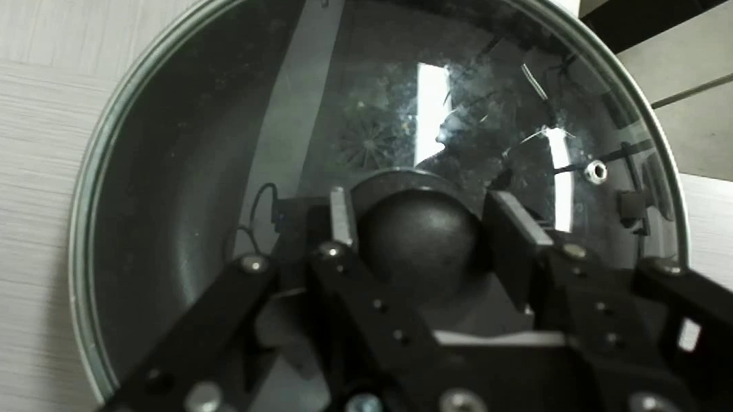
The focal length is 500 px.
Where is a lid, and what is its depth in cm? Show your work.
Position in the image: (374, 59)
Edge pixels: (76, 204), (626, 73)
Size in the image = sqrt((626 - 76)**2 + (204 - 73)**2) = 565 px
Real size ~ 21.7 cm
Depth = focal length * real size / size in the image = 500 * 21.7 / 565 = 19.2 cm
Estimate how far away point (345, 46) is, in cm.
19.9
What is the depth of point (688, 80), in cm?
132.5
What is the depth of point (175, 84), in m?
0.191
